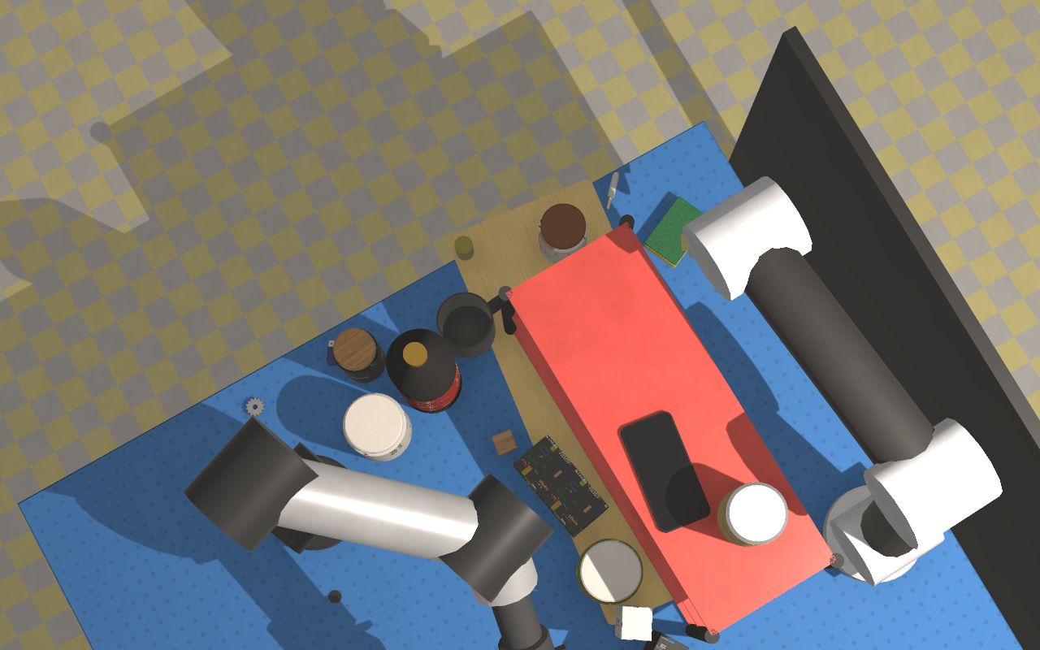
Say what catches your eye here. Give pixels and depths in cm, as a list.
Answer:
- can (752, 514): 200.3 cm

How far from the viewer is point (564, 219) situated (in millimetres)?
2359

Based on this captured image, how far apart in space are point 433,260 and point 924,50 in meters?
0.985

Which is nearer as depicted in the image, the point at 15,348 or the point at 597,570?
the point at 597,570

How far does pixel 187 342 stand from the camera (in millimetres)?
3076

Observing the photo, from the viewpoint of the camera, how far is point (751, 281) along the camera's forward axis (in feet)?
6.397

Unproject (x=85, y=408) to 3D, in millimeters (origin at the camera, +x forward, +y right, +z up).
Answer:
(3061, -782, -150)

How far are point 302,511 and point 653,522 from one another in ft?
1.575

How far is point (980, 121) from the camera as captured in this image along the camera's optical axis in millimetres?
3115

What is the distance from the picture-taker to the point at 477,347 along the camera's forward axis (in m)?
2.366

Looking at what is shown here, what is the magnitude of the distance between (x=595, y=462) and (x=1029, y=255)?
3.600 ft

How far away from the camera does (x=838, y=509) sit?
2.374 m

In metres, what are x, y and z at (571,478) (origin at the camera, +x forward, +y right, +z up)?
(2.343, 0.071, -0.211)

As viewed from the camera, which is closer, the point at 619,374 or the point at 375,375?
the point at 619,374

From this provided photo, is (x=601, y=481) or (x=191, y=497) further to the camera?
(x=601, y=481)

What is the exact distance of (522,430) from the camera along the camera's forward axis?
2433mm

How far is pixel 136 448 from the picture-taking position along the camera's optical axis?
2.439 metres

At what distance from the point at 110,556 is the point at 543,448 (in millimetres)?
638
